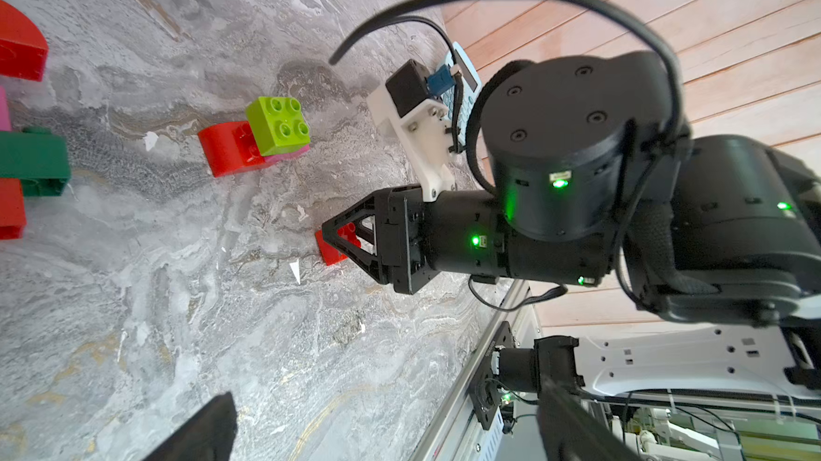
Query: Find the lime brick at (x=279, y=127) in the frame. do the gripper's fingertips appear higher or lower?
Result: Lower
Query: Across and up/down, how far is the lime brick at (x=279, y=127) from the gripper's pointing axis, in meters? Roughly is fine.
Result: Left: 0.07 m / up: 0.05 m
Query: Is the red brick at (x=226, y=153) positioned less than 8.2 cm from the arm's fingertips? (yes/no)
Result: No
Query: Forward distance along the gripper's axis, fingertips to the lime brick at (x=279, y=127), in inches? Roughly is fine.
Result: Approximately 6 in
